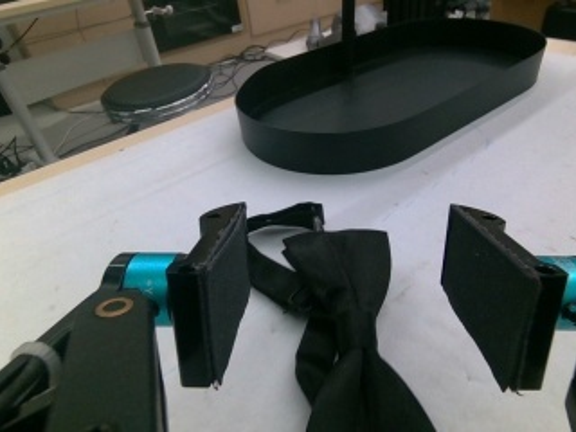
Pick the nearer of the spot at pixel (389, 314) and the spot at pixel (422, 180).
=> Between the spot at pixel (389, 314) and the spot at pixel (422, 180), the one closer to the camera is the spot at pixel (389, 314).
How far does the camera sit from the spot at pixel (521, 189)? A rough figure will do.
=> The z-distance from the camera to the spot at pixel (521, 189) is 22 cm.
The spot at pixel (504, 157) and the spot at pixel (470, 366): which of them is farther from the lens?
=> From the camera's viewpoint, the farther of the spot at pixel (504, 157) and the spot at pixel (470, 366) is the spot at pixel (504, 157).
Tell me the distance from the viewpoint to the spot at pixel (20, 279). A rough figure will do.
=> The spot at pixel (20, 279) lies at roughly 21 cm from the camera.
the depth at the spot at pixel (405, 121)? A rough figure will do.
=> The image puts the spot at pixel (405, 121) at a depth of 23 cm.
